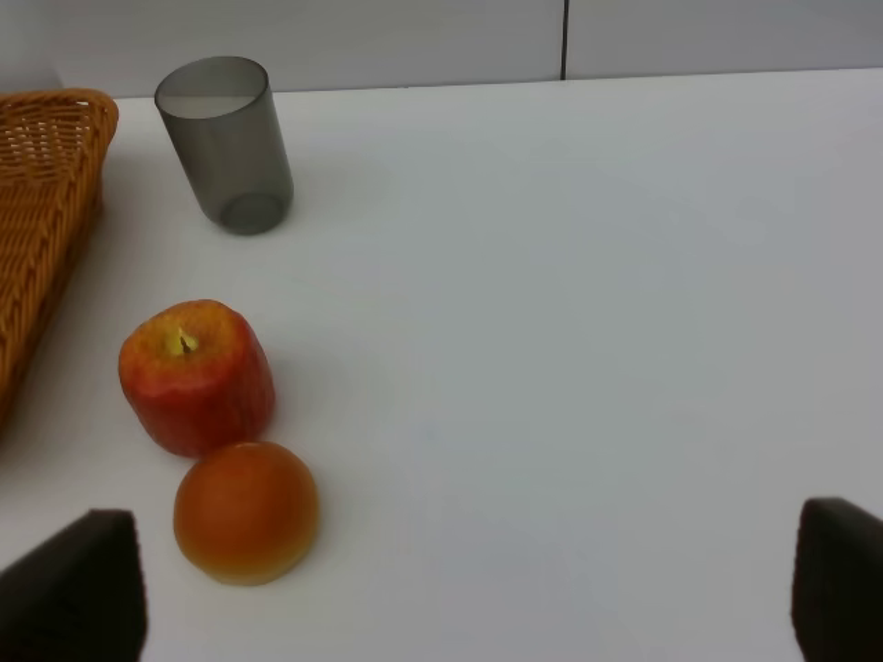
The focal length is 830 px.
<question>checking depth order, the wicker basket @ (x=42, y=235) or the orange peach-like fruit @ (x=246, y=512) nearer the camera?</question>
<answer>The orange peach-like fruit is nearer the lens.</answer>
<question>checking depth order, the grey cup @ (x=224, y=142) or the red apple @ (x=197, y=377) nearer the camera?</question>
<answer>The red apple is nearer the lens.</answer>
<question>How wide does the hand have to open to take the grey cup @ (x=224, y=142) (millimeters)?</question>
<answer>It measures about 64 mm.</answer>
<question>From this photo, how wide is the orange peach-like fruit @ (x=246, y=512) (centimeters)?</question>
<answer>Probably around 6.5 cm.</answer>
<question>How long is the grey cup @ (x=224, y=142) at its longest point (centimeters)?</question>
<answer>I'd put the grey cup @ (x=224, y=142) at 11.1 cm.</answer>
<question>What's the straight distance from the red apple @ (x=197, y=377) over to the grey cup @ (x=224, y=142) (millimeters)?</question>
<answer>~165 mm</answer>
